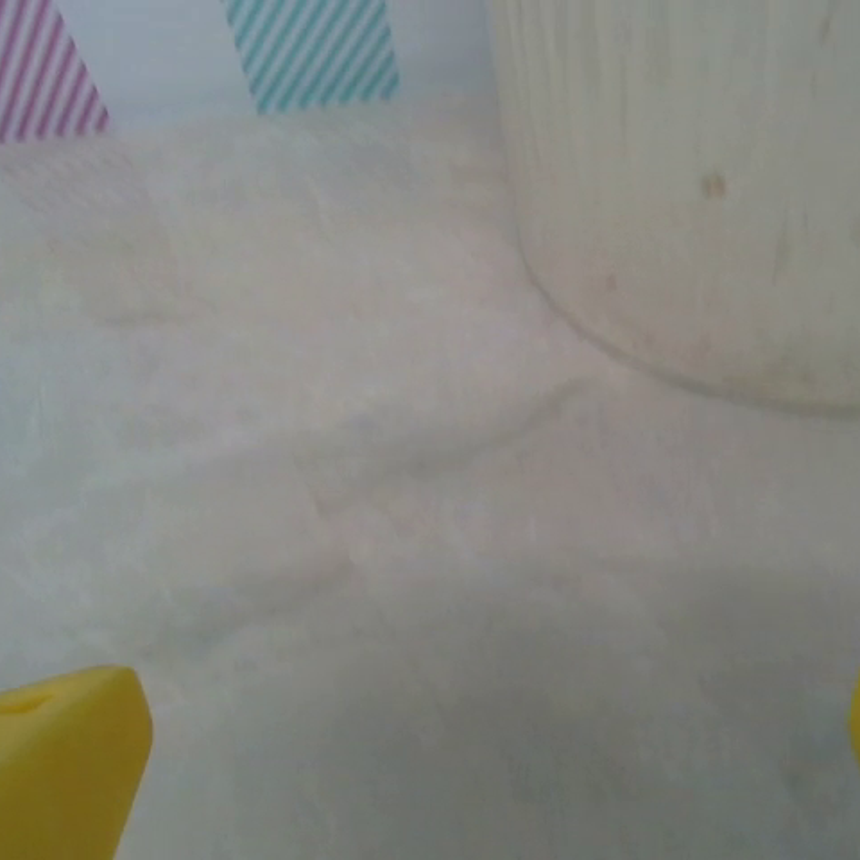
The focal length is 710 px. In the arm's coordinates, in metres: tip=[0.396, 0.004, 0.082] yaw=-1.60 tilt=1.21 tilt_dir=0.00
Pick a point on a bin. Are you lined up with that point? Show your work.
Bin: at (780, 197)
Spot straight below the gripper: (521, 839)
Error right in the picture: about 0.067 m
Error up in the picture: about 0.111 m
Picture right, in the arm's axes = (cos(yaw), sin(yaw)) = (cos(-1.60), sin(-1.60)) = (-0.029, -1.000)
Picture up, in the arm's axes = (-sin(yaw), cos(yaw)) = (1.000, -0.029)
Move = error right * picture right + error up * picture up = 0.067 * (-0.029, -1.000) + 0.111 * (1.000, -0.029) = (0.109, -0.070) m
Target = tip + move = (0.396, 0.004) + (0.109, -0.070) = (0.505, -0.066) m
Length of the move = sqrt(0.109^2 + (-0.070)^2) = 0.130 m
Lined up (within 0.02 m)? 0.130 >= 0.02, so no
